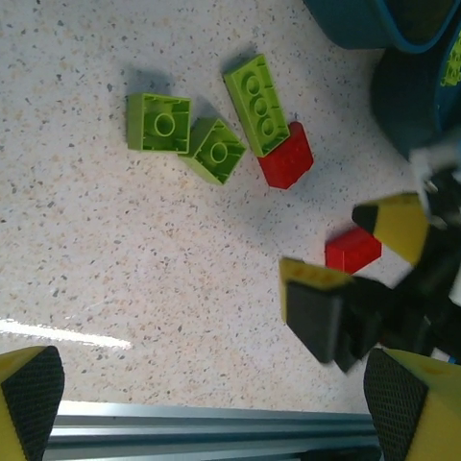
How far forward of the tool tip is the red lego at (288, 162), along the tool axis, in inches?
8.3

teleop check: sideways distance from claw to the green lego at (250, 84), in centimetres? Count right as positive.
2.4

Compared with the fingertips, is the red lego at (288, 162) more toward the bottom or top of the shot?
top

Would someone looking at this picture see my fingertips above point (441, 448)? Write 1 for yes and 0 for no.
1

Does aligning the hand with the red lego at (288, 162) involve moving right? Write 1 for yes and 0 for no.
1

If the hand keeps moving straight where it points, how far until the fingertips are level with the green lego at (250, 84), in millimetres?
209

